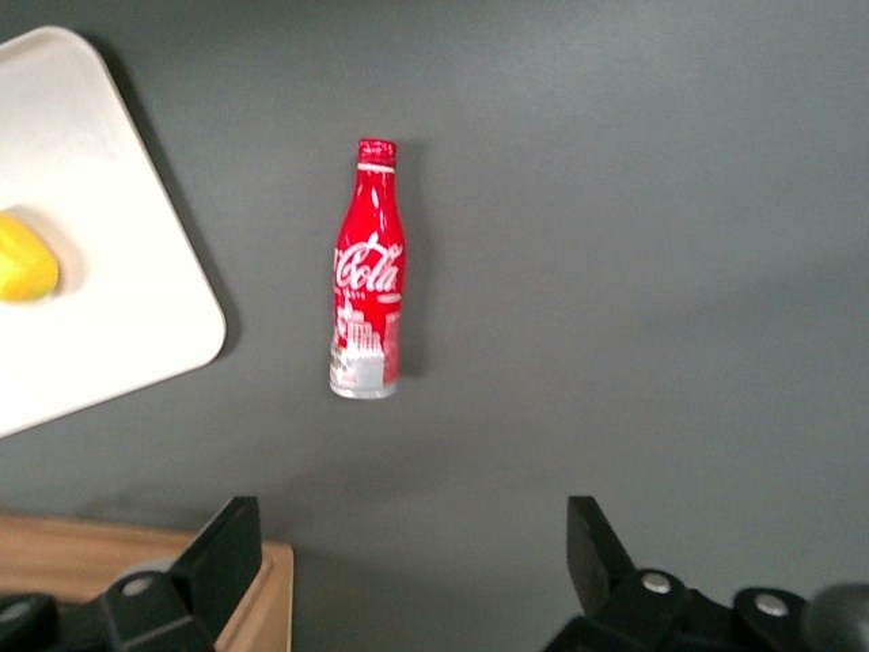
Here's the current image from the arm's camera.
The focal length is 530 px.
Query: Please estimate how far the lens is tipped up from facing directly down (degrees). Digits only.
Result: 14
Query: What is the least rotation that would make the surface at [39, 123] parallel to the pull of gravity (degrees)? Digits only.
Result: 90
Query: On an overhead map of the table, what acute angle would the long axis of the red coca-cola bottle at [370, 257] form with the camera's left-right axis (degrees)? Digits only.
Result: 86
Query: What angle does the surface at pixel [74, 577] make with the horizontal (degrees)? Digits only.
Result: 90
